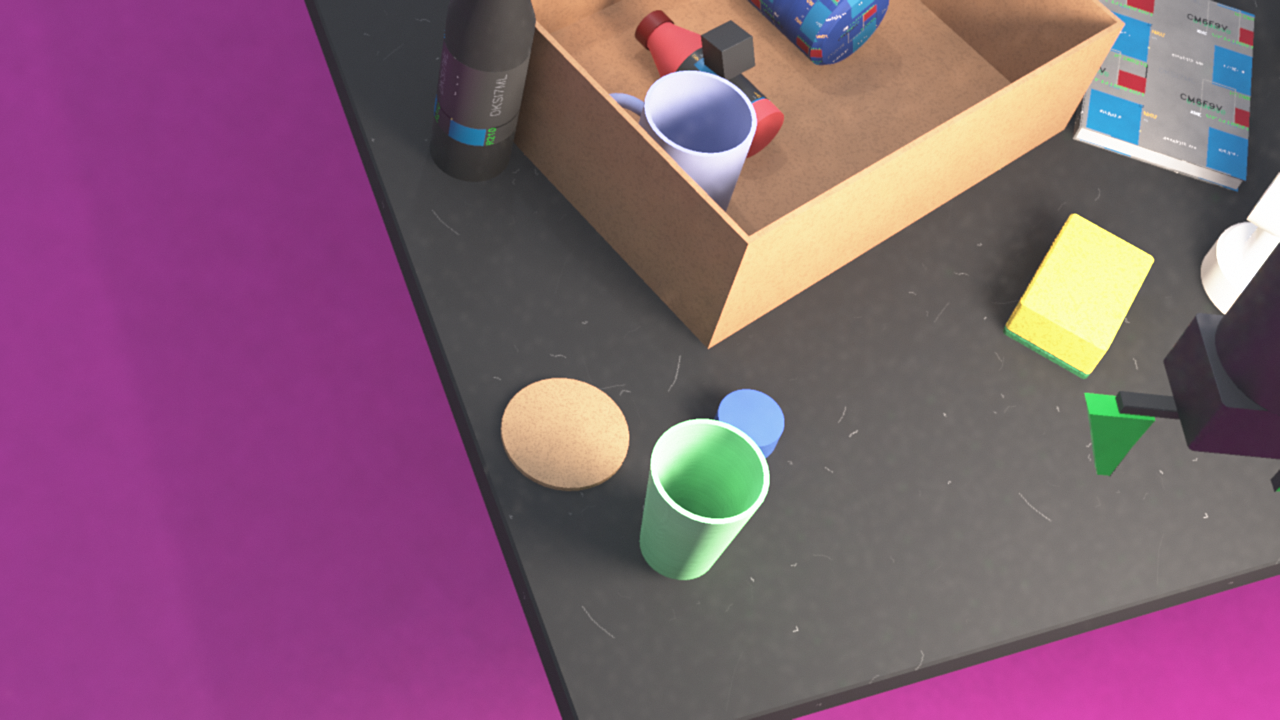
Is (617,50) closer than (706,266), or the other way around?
(706,266)

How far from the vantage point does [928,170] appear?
123.9cm

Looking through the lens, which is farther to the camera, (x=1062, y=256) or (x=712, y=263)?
(x=1062, y=256)

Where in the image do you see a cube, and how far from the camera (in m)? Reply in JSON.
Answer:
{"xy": [728, 50], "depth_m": 1.256}

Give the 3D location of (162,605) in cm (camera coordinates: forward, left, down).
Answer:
(169.8, 47.6, 24.4)

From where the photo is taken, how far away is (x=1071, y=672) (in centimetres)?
185.1

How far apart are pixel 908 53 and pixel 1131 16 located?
0.215 m

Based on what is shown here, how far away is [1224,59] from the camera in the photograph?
4.787ft

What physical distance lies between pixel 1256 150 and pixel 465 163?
0.670 meters

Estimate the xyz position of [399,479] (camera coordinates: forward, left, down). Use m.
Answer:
(1.830, 0.258, 0.128)

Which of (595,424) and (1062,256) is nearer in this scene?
(595,424)

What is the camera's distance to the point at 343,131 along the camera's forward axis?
6.852 ft

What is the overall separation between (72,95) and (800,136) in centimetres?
108.3

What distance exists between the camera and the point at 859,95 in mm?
1368

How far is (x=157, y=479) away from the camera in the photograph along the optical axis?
69.91 inches

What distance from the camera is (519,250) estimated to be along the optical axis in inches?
47.94

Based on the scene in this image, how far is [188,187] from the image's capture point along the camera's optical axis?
199.6 cm

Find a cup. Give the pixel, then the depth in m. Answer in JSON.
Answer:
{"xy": [704, 487], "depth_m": 1.093}

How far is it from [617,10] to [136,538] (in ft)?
2.519
